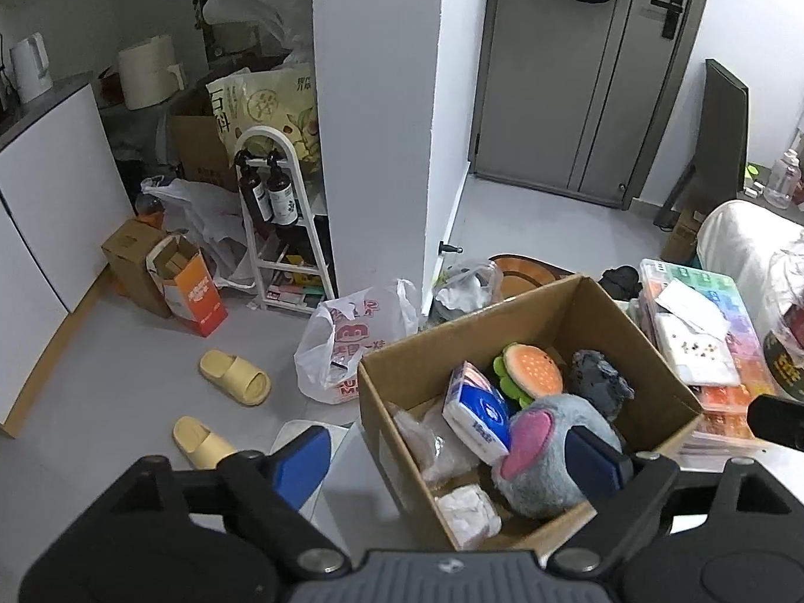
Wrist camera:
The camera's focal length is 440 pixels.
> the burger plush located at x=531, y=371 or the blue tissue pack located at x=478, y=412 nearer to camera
the blue tissue pack
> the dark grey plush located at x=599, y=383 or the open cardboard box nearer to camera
the open cardboard box
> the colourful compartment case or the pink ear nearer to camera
the pink ear
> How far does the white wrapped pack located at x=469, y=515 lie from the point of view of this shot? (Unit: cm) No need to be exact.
28cm
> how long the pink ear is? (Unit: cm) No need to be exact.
5cm
